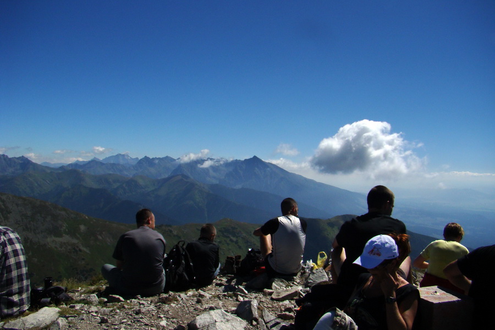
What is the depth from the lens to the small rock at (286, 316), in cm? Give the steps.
Edge pixels: (276, 316), (294, 316)
Actual size across the view ~ 34.8 cm
Size in the image = 294 - 276 = 18 px
Focal length ~ 300 px
Depth = focal length * actual size / size in the image = 300 * 34.8 / 18 = 580.0 cm
